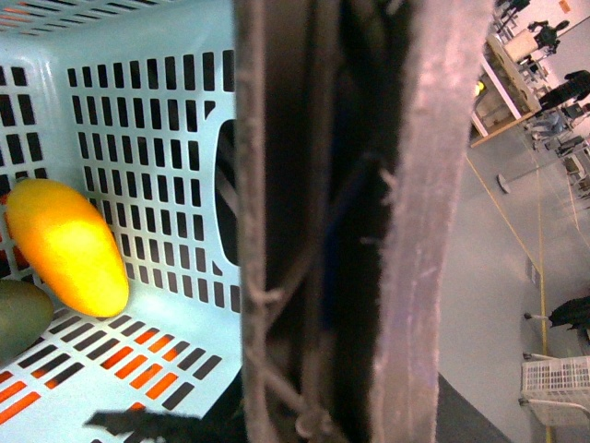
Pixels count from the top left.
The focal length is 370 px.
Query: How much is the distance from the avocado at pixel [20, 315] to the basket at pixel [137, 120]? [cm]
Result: About 15.7 cm
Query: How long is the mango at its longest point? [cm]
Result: About 12.2 cm
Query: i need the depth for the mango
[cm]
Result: About 26.0 cm
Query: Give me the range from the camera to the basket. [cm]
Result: About 26.1 cm
